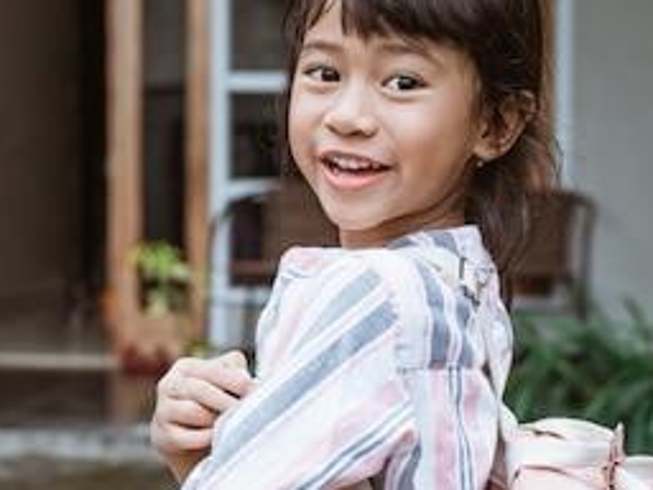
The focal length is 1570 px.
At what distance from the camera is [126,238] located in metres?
6.92

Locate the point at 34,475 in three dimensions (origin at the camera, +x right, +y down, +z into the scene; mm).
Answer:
(-905, 721, 4969)

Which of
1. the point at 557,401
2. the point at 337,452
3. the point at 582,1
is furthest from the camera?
the point at 582,1

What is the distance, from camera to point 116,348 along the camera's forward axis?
7.19 m

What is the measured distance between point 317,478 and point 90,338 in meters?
7.33

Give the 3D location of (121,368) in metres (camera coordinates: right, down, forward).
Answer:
(-0.90, 0.55, 7.02)

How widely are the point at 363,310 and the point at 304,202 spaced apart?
15.7 ft

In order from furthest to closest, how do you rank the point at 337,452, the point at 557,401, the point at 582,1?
the point at 582,1 > the point at 557,401 > the point at 337,452

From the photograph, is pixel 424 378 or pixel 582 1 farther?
pixel 582 1

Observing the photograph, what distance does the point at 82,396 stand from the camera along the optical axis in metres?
6.32

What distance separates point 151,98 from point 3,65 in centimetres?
285

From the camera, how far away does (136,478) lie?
4.96 metres

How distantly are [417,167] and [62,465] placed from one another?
4.04 meters

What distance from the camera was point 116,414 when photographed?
5.85 meters

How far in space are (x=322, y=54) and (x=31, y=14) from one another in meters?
9.25

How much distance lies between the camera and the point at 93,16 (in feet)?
36.7

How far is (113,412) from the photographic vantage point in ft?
19.4

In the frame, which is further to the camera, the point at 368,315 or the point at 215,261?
the point at 215,261

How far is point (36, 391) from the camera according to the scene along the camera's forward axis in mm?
6488

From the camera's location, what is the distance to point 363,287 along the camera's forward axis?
1.16 m

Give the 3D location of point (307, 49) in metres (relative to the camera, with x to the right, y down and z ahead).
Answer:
(-0.01, -0.16, 1.30)

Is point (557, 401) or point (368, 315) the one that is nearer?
point (368, 315)

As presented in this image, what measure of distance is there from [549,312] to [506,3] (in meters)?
5.03
